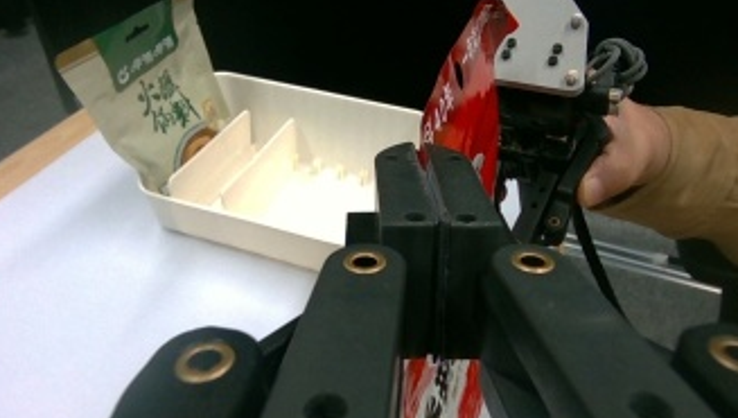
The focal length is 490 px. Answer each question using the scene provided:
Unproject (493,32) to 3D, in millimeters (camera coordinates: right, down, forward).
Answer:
(38, -54, 149)

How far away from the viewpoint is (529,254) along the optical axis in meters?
0.078

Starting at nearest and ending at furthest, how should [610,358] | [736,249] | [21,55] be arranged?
[610,358], [736,249], [21,55]

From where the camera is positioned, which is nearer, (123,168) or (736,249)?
(736,249)

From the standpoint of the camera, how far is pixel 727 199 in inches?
12.25

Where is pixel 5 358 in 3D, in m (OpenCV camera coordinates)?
(-0.251, 0.103, 0.343)

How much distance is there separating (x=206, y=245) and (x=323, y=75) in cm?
65.1

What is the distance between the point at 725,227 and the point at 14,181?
637 millimetres

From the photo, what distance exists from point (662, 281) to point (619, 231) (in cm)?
21.3

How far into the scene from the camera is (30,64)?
2072 millimetres

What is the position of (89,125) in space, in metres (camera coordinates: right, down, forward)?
(-0.340, -0.102, 0.602)

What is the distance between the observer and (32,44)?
221.9 centimetres

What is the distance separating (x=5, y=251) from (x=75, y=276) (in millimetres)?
72

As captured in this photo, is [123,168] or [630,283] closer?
[123,168]

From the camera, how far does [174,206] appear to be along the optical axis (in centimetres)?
40.1

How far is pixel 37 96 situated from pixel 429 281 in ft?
7.326

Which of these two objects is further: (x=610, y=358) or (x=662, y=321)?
(x=662, y=321)

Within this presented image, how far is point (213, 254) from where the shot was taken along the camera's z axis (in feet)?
1.393

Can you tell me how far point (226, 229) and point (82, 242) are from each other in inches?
5.32

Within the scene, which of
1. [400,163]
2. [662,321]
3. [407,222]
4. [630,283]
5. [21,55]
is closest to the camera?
[407,222]

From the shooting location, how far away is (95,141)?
0.545 meters

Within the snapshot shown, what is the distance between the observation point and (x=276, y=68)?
104.4 cm

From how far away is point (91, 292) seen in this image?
1.277 feet
